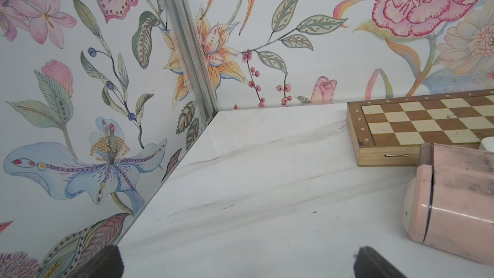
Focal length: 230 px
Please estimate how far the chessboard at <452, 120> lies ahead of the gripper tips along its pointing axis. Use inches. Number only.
7.9

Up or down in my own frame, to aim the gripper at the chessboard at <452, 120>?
down

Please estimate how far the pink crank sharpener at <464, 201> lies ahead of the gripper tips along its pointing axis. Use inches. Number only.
2.8

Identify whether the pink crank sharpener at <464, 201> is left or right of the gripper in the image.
right

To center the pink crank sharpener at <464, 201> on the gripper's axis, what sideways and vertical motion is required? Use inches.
right 6.6; down 1.4

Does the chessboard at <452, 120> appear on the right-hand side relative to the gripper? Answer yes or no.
yes

